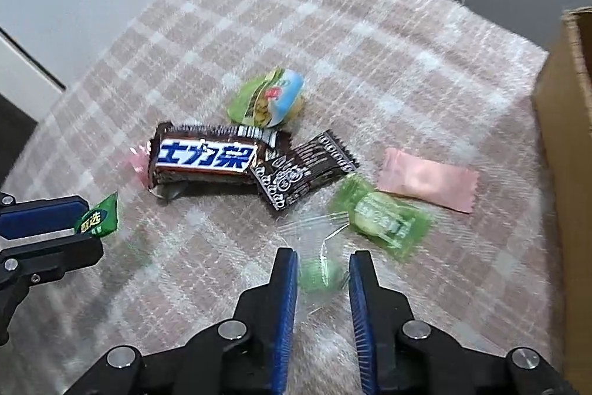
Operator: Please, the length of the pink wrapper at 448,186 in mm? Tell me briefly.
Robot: It measures roughly 48 millimeters.
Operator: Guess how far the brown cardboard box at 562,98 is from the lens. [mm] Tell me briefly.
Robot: Its depth is about 131 millimeters.
